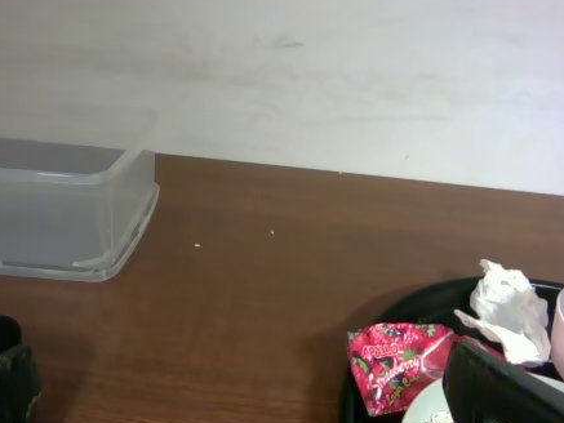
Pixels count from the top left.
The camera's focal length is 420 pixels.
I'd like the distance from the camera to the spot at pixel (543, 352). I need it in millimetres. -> 323 mm
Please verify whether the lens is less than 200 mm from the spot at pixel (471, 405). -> Yes
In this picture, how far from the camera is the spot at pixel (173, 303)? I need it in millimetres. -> 358 mm
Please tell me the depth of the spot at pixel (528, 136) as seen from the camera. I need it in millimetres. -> 604 mm
